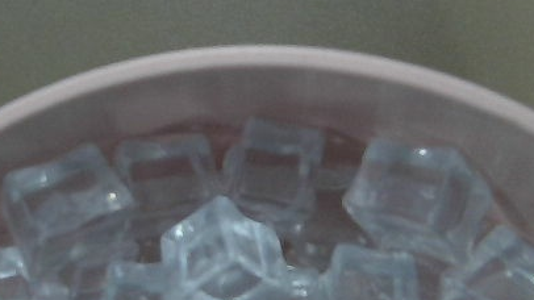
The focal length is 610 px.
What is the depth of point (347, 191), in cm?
14.3
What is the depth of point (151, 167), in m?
0.14
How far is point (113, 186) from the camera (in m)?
0.14
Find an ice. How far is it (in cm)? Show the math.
Pixel: (416, 198)
Edges: (351, 184), (486, 212)
Size in the image = √((486 - 351)² + (212 - 184)²) = 138 px
Actual size ≈ 2.9 cm
Depth = focal length × actual size / size in the image = 610 × 2.9 / 138 = 12.8 cm
